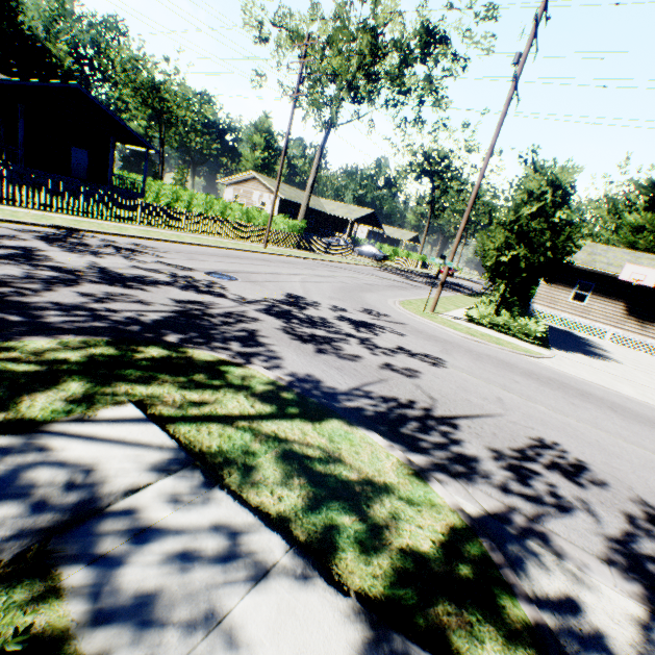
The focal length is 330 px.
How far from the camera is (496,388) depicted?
7.45 m

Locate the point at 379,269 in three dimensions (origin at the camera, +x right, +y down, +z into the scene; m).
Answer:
(5.12, -5.71, 32.66)

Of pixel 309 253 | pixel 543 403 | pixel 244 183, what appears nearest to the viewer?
pixel 543 403

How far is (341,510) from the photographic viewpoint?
293cm

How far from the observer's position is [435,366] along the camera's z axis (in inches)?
311

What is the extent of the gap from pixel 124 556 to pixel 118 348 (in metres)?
3.16

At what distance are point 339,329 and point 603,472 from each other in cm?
572

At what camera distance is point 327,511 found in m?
2.88

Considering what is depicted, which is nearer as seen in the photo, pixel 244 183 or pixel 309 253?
pixel 309 253

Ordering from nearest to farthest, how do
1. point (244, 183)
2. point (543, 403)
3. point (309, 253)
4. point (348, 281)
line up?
point (543, 403) → point (348, 281) → point (309, 253) → point (244, 183)

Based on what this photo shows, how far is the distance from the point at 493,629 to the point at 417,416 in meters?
3.01

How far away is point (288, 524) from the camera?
105 inches

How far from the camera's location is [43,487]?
2423 millimetres

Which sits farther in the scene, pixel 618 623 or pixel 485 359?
pixel 485 359

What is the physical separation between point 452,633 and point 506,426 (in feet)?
13.7

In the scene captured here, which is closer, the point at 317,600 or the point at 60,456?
the point at 317,600

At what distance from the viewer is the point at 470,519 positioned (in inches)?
127

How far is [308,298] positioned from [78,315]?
6800 millimetres

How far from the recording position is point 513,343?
42.5 ft

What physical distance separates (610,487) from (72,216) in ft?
61.8

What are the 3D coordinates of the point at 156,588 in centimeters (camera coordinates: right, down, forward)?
(-103, 157, 200)

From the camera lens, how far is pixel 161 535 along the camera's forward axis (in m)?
2.32

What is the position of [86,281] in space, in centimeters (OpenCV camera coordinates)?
(-510, -97, 711)
